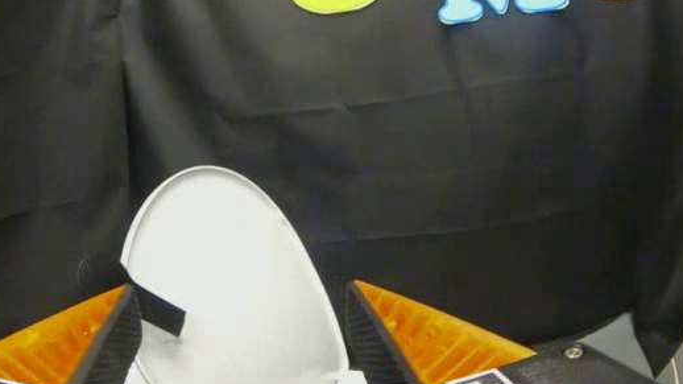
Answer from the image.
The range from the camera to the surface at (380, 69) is 104.8 cm.
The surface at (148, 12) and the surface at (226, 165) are 56.2 cm apart.
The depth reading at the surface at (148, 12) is 104.1 cm.
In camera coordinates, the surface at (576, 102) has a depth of 102.4 cm.
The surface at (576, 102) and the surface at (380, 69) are 55.3 cm apart.
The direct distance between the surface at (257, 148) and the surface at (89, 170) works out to 45.7 cm.
